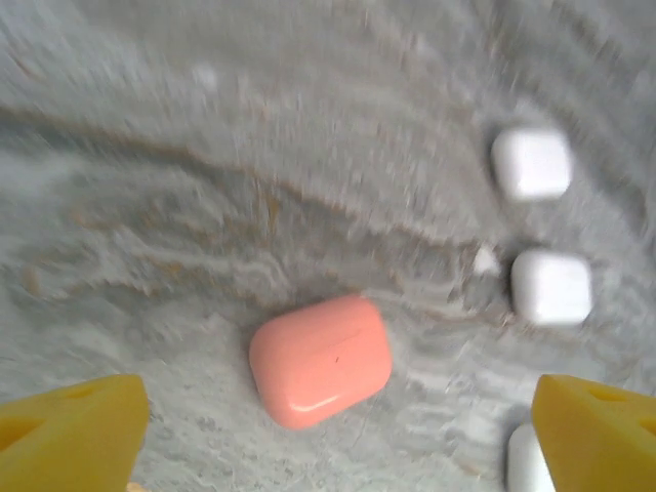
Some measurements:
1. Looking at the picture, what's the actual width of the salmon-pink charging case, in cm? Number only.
5.7
